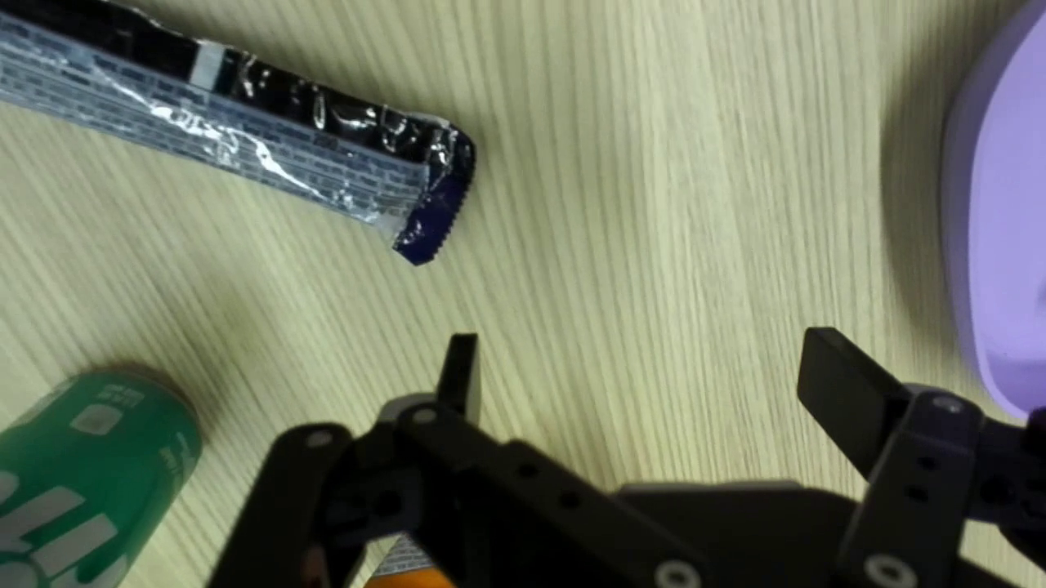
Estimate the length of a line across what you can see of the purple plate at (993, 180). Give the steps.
True span ≈ 12.7 cm
Opposite edges: (993, 42), (993, 398)
Span in pixels = 398 - 42 = 356 px
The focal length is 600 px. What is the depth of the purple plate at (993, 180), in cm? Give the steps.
Depth = focal length * true span / span in pixels = 600 * 12.7 / 356 = 21.4 cm
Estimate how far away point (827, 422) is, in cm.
14.5
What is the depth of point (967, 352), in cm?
22.4
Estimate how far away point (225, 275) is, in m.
0.21
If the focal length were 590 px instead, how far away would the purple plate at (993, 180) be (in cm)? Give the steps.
Depth = focal length * true span / span in pixels = 590 * 12.7 / 356 = 21.0 cm
